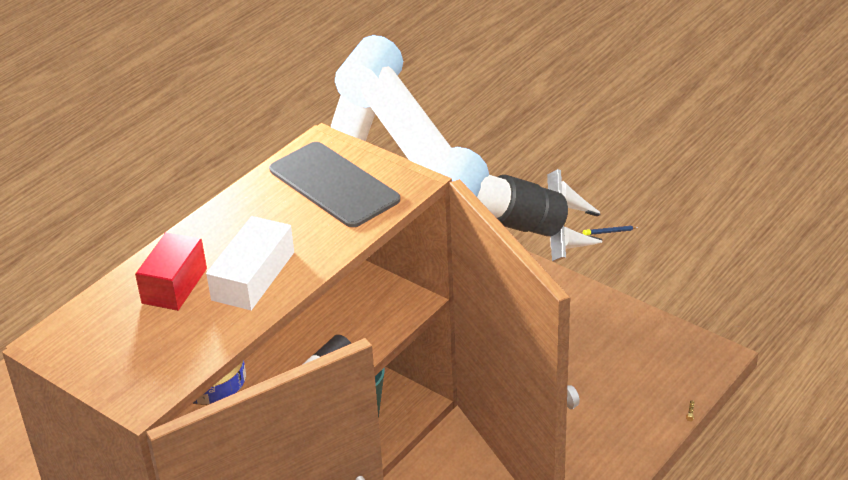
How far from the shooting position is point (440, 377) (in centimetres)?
186.0

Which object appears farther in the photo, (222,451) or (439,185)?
(439,185)

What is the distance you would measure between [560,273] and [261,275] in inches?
27.16

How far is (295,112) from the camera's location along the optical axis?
3757 millimetres

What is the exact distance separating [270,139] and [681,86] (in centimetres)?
108.2

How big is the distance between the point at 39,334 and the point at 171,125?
230.4 cm

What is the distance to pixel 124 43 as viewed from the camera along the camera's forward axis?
4065mm

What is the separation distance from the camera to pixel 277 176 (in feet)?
5.474

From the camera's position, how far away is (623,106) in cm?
371.7

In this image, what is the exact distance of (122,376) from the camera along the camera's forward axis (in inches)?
56.09

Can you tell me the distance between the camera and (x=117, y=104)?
382.1cm

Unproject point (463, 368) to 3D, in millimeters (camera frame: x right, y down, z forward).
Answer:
(50, 162, 1814)

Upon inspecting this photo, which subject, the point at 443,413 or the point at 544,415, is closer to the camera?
the point at 544,415

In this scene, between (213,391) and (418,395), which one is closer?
(213,391)

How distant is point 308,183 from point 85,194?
1991 millimetres

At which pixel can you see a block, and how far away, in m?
[171, 271], 1.480 m

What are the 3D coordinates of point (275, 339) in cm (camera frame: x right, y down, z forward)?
(-17.7, 11.9, 171.7)

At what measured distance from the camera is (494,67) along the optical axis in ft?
12.756
